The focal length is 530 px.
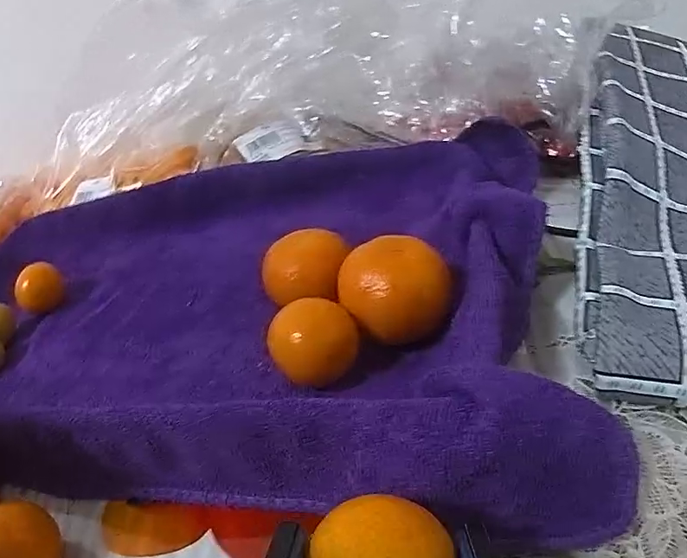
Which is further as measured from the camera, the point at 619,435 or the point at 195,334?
the point at 195,334

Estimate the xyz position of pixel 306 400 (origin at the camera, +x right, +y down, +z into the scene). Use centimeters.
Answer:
(-1.0, 3.2, 13.7)

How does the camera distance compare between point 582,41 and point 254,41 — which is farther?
point 254,41

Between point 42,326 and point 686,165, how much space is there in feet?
1.209

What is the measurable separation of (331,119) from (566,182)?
0.513 ft

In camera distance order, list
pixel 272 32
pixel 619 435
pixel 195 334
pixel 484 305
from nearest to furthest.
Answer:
1. pixel 619 435
2. pixel 484 305
3. pixel 195 334
4. pixel 272 32

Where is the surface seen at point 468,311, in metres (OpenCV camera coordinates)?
(0.040, 0.010, 0.169)

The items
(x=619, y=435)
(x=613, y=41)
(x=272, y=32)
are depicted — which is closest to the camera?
(x=619, y=435)

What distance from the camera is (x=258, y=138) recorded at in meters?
0.369

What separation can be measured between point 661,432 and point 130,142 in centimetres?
42.7

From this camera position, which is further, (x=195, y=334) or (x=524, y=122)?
(x=524, y=122)

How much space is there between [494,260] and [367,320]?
1.96 inches

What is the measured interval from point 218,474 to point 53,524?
0.063 metres

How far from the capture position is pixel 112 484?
16.2 centimetres

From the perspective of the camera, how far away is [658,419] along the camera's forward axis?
0.491 feet

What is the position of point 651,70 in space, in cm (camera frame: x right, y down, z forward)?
(19.3, -14.9, 29.2)

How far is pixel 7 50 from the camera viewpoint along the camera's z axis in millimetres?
436

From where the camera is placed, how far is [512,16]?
278mm

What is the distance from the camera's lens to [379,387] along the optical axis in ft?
0.599

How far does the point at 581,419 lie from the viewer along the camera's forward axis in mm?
121

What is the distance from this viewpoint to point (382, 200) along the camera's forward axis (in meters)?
0.297

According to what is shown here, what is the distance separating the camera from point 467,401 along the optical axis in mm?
124

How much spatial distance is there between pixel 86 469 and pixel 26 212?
37.9 cm
